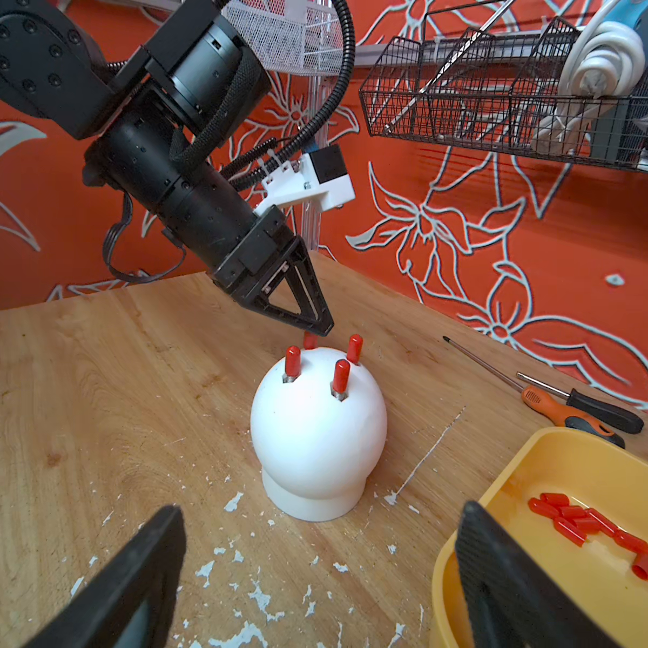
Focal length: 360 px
The distance from the gripper fingertips to the white dome at pixel (318, 426) is what?
1: 18.0 cm 2: 8.8 cm 3: 6.1 cm 4: 12.6 cm
Answer: 1
